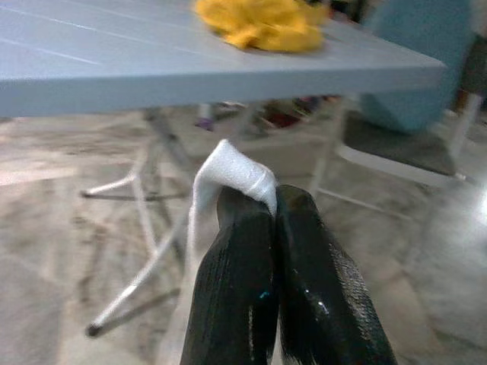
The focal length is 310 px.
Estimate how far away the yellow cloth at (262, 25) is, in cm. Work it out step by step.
True size ≈ 16.3 cm
Opposite edges: (209, 25), (319, 25)
Size in pixels = 319 − 209 = 110 px
Distance from the camera = focal length × true size / size in pixels = 310 × 16.3 / 110 = 45.9 cm
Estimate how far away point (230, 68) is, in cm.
35.9
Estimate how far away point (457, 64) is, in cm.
90.9
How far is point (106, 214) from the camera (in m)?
1.025
